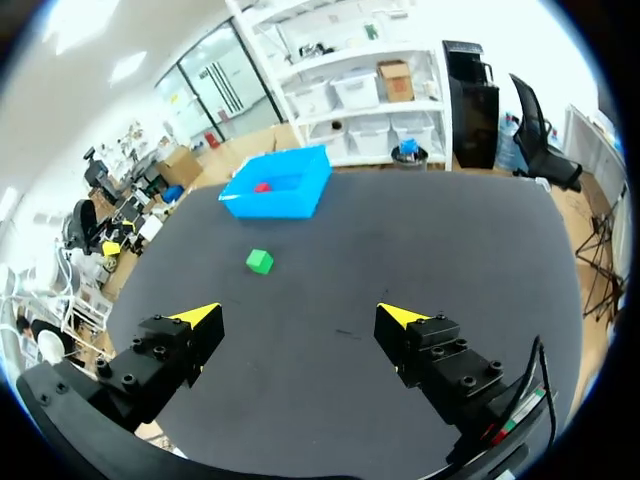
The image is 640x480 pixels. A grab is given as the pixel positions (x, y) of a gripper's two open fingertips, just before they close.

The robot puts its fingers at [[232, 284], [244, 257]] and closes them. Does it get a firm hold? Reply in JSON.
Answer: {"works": false, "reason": "misses"}

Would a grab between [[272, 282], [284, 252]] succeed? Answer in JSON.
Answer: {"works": false, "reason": "misses"}

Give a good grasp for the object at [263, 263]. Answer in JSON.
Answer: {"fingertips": [[254, 283], [269, 247]]}

